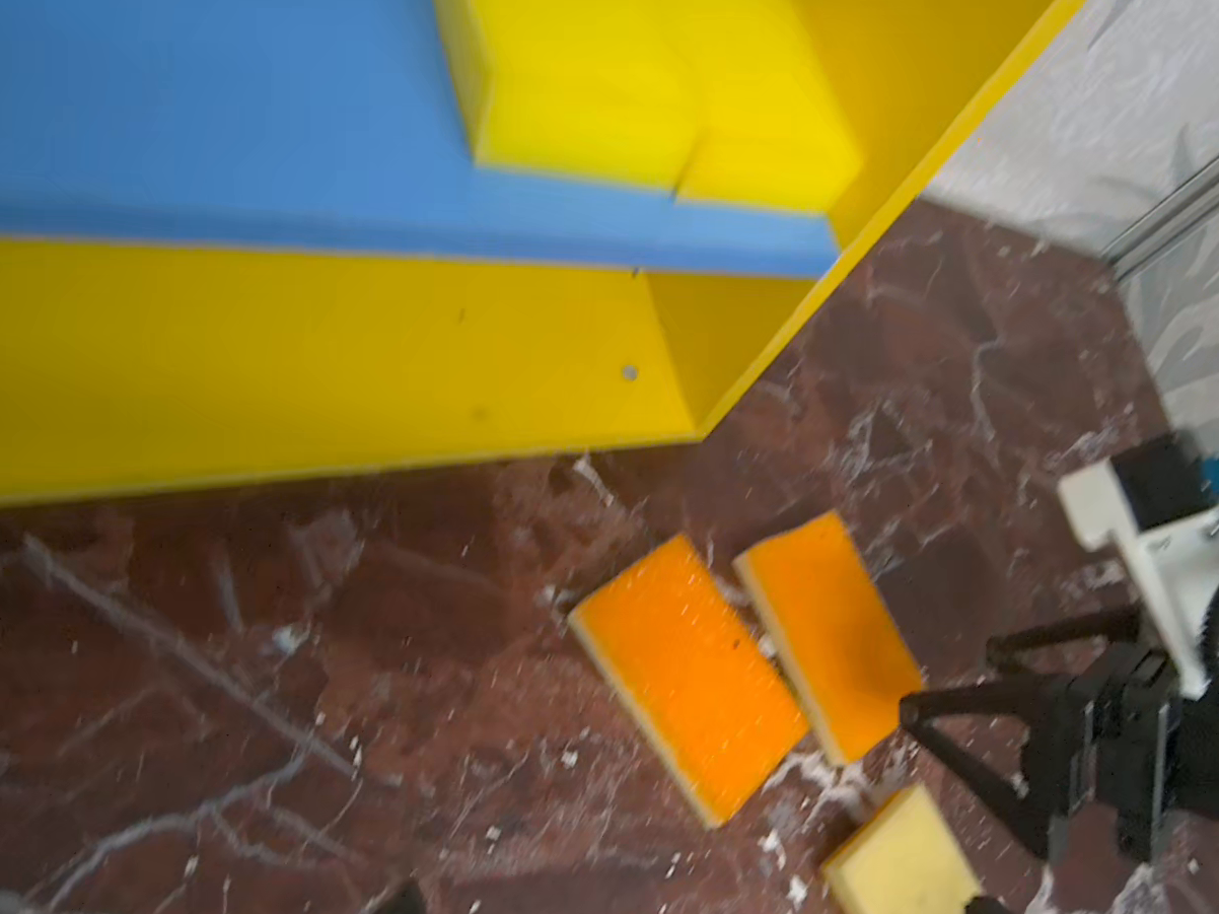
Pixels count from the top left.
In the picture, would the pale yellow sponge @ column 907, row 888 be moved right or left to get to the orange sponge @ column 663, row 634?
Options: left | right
left
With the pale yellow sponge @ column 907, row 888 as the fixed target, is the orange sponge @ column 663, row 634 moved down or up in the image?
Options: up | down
down
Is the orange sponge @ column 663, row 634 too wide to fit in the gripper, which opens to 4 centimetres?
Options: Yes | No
Yes
